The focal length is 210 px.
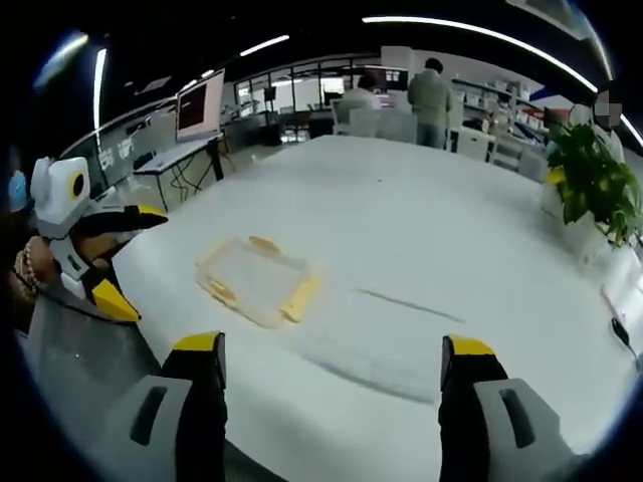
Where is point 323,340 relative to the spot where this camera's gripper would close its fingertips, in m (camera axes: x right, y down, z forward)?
(-0.018, 0.048, 0.086)

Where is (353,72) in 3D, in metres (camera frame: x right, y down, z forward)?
(0.457, -3.309, 3.095)

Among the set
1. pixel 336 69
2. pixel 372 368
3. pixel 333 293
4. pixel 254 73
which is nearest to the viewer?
pixel 372 368

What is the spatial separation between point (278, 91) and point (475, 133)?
397.7 centimetres

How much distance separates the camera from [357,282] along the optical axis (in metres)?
0.28

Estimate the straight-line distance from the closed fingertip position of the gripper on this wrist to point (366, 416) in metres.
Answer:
0.11

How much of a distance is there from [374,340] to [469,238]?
0.905 ft

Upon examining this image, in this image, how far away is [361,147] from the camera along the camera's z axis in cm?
88.1

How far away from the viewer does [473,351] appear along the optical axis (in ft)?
0.24

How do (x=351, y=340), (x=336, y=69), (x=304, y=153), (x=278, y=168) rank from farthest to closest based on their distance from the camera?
(x=336, y=69), (x=304, y=153), (x=278, y=168), (x=351, y=340)

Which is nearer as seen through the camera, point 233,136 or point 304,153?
point 304,153

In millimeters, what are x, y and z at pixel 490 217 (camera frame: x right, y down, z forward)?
(381, -64, 395)

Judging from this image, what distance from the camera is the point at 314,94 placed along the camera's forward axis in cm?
364.0

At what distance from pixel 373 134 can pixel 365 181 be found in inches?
38.64

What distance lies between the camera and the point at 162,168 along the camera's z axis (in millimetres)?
427

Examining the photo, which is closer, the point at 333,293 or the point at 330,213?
the point at 333,293

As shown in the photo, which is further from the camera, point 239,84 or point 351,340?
point 239,84

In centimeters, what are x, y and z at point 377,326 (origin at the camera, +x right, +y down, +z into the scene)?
(5.4, 9.3, 22.3)

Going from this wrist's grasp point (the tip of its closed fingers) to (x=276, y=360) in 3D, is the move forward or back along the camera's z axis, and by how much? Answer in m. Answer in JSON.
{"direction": "forward", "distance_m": 0.067}

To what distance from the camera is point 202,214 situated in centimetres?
45.6

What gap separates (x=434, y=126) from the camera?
2.01 meters

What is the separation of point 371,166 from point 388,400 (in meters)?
0.64

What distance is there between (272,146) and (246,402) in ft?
15.05

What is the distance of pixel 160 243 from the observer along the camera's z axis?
1.219ft

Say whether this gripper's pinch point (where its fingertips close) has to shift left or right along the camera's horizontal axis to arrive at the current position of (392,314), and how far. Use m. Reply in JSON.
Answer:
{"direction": "right", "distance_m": 0.063}

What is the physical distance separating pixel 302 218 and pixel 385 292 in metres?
0.22

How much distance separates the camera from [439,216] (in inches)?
15.65
